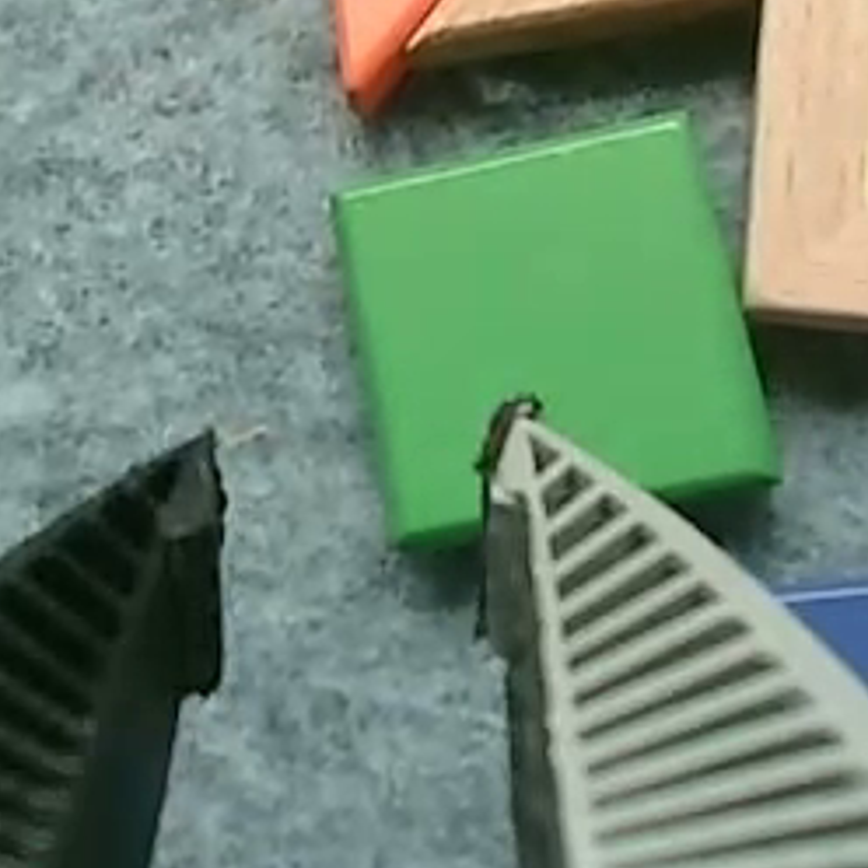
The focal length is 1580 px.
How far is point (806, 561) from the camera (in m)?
0.14
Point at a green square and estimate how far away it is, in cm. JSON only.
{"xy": [554, 316], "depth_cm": 14.5}
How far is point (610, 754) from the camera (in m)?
0.09
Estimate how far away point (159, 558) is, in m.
0.11
